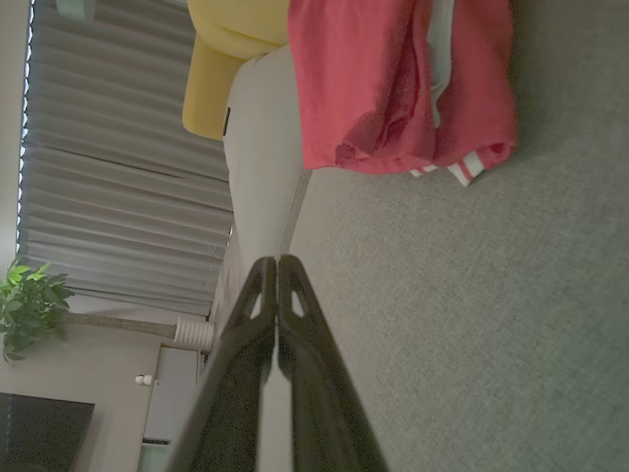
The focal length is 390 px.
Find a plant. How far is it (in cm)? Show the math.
Location: (26, 306)
Edge pixels: (18, 359), (33, 270)
Span in pixels = sqrt((33 - 18)^2 + (359 - 270)^2) = 90 px
True span ≈ 76.2 cm
Distance from the camera = focal length * true span / span in pixels = 390 * 76.2 / 90 = 330.2 cm
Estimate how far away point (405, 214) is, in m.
0.217
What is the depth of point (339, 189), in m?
0.313
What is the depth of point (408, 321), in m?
0.197
